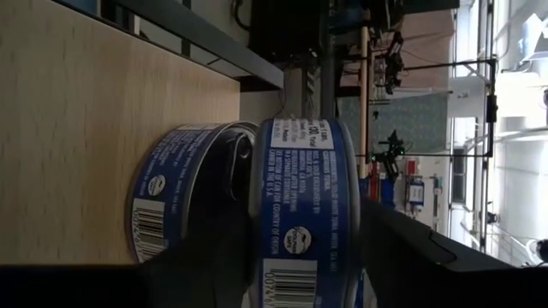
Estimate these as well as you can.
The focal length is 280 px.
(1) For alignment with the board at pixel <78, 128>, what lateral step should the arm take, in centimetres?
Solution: 7.9 cm left
